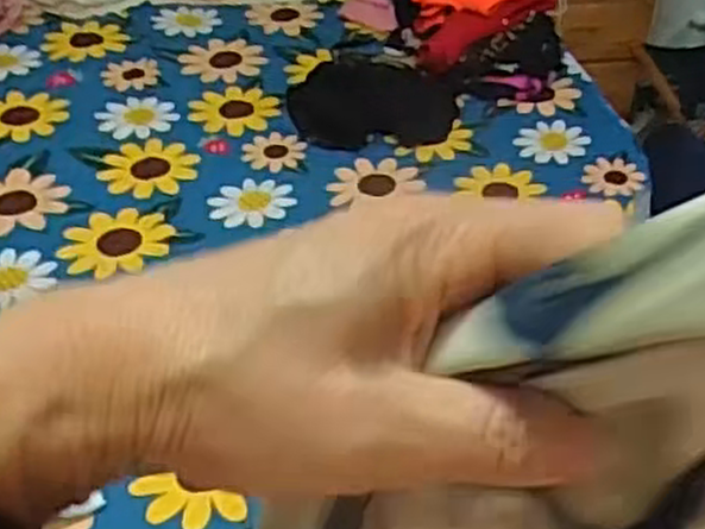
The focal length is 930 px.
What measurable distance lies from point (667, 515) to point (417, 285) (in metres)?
0.084

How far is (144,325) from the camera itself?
19.8 centimetres

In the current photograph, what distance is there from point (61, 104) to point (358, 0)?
2.396ft

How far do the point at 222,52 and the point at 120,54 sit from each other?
19.9 cm

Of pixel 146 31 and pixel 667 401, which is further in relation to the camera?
pixel 146 31

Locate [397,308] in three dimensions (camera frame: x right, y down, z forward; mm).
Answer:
(10, 9, 200)

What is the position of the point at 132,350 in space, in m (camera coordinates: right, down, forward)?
(-0.044, 0.017, 0.195)

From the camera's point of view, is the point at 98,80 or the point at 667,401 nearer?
the point at 667,401

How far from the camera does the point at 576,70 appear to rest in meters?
1.918

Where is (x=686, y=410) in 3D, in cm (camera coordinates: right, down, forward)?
(7.6, 3.3, 20.7)

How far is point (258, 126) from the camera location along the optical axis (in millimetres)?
1734

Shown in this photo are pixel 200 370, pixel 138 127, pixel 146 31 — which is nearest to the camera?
pixel 200 370

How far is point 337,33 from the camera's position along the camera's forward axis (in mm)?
2014

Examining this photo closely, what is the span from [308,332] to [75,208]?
4.553ft

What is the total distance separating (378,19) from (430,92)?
34.0 cm

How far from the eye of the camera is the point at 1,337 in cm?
19.7

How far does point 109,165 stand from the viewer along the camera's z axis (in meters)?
1.602

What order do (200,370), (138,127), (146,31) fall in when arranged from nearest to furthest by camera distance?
(200,370)
(138,127)
(146,31)

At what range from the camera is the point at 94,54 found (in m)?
1.887

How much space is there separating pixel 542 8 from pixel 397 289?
175.0cm

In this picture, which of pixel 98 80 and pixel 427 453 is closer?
pixel 427 453

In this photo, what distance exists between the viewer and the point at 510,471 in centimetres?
19.6

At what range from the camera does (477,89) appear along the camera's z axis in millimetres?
1843
